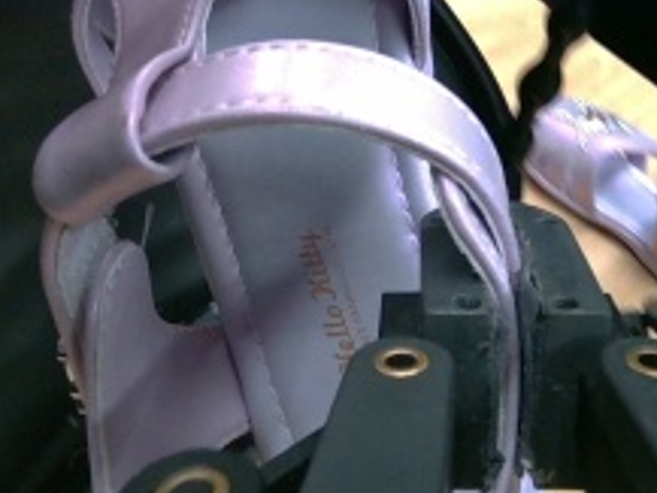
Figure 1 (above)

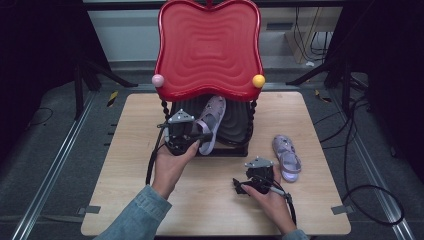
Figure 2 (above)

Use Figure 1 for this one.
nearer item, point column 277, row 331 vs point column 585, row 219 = point column 277, row 331
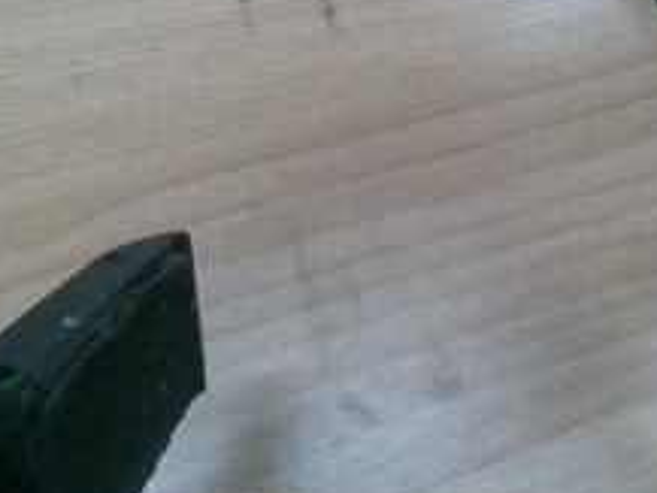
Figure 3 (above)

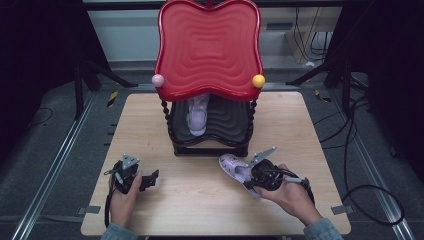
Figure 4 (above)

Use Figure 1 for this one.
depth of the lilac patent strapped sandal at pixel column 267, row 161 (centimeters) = 11.5
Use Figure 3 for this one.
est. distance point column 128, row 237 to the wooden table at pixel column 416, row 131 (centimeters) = 6.6
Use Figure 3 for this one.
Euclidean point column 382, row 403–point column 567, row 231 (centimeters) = 5.2
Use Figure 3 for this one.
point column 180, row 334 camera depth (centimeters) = 9.1
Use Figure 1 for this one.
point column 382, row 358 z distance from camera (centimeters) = 7.4
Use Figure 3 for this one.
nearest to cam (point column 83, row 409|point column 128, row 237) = point column 83, row 409
